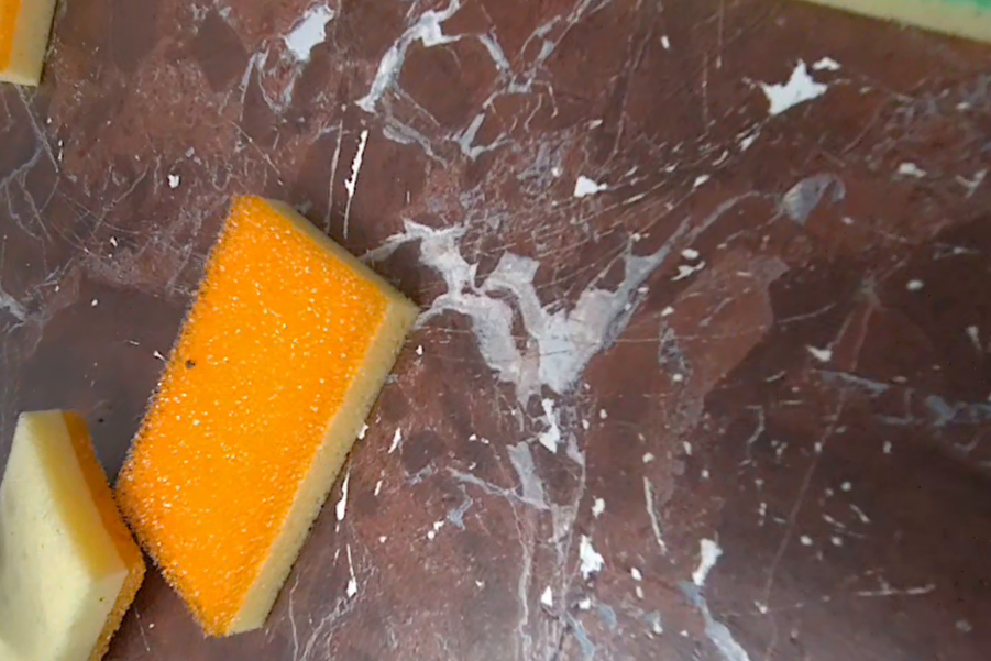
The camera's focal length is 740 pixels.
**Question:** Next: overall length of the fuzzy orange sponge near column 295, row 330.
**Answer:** That's around 11.6 centimeters.

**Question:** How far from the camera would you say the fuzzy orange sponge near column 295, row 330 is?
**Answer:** I'd say 21.9 centimeters.

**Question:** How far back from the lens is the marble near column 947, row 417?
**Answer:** Approximately 14.6 centimeters.

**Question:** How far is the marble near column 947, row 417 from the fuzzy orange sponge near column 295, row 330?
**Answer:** It's about 16.2 centimeters.

